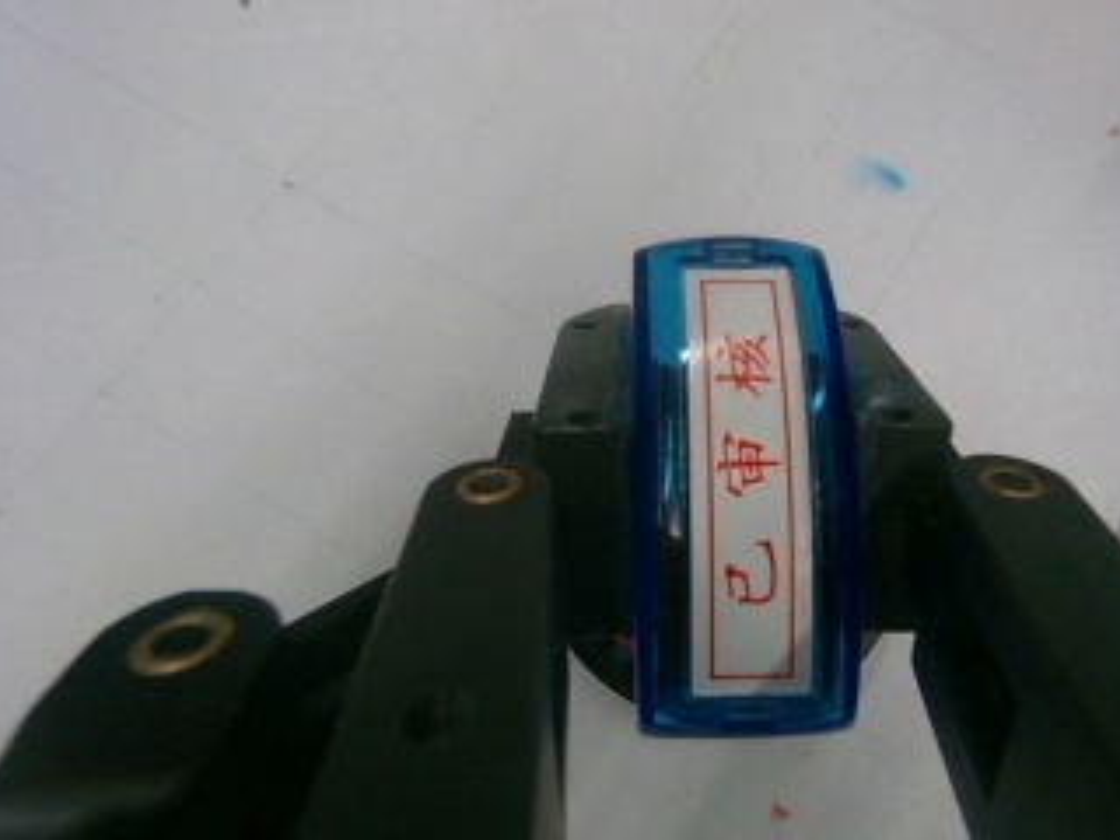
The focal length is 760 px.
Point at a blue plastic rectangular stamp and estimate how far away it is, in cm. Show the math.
Location: (747, 449)
Opposite edges: (747, 239), (747, 733)
Span in the image = 733 − 239 = 494 px
Physical span ≈ 6.0 cm
Distance = focal length × physical span ÷ span in the image = 760 × 6.0 ÷ 494 = 9.2 cm
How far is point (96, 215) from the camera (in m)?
0.170
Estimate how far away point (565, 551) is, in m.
0.082
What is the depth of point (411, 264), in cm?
16.9
